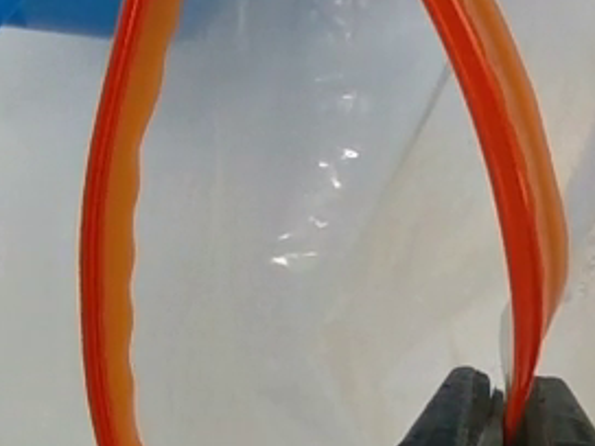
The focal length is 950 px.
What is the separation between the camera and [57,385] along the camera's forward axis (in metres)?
0.518

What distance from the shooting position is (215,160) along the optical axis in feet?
1.453

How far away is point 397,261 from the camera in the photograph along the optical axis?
0.394 m

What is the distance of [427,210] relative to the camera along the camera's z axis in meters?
0.388

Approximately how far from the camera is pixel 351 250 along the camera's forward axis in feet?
1.331

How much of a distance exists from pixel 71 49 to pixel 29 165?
2.54 inches

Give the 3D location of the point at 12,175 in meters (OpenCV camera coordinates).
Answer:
(-0.145, -0.024, 0.547)

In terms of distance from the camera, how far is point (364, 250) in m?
0.402

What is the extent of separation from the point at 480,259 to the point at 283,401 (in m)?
0.111

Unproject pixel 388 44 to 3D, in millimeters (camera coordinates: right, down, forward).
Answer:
(39, -75, 405)

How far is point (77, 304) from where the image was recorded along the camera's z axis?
0.512 metres

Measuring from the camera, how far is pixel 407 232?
1.287 feet

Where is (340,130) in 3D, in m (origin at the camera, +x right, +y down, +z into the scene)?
(0.020, -0.040, 0.415)

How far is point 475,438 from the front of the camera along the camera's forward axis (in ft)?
0.373

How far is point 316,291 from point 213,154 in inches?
3.15

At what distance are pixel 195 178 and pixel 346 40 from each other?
0.305ft
